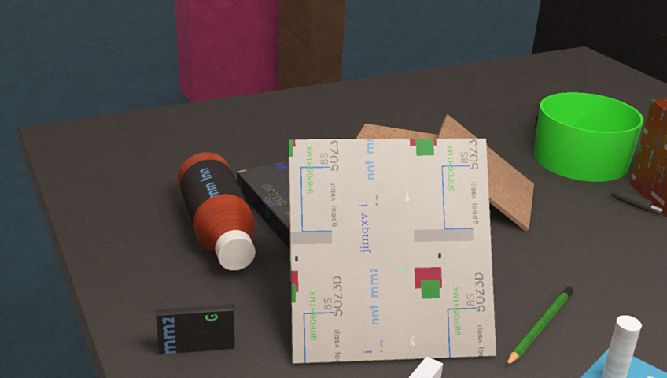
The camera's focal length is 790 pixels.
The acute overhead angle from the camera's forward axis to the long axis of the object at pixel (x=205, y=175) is 20 deg.
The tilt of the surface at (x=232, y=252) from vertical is 0 deg.
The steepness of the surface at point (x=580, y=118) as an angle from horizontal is 87 deg.
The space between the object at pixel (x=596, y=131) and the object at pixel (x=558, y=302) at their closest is 20.8 centimetres.
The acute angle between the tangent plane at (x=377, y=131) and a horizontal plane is 0 deg.
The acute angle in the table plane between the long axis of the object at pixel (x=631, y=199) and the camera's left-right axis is 44 deg.
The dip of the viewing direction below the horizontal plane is 29 deg.
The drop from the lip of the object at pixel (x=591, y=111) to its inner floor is 5.1 centimetres.
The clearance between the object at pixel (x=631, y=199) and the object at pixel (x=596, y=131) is 2.9 centimetres.
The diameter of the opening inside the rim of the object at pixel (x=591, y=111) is 10.1 centimetres.
